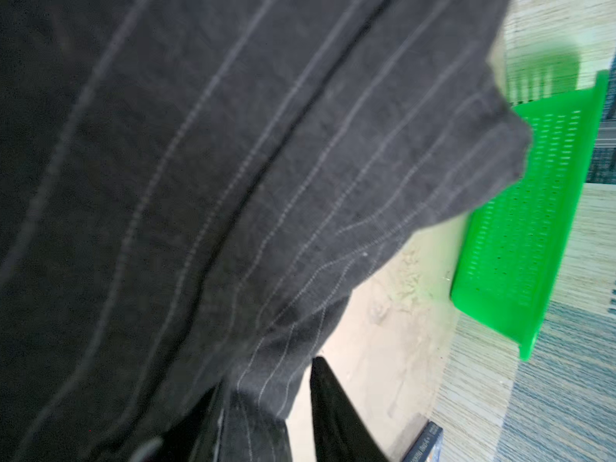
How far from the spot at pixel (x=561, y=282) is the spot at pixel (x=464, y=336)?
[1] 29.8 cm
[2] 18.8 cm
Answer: 2
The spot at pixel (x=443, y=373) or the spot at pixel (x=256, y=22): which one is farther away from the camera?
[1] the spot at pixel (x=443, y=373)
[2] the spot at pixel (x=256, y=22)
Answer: 1
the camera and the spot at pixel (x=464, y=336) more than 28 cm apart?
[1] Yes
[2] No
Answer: 1
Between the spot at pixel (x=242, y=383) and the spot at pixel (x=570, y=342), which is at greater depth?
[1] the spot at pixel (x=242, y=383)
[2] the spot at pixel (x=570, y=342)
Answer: 2
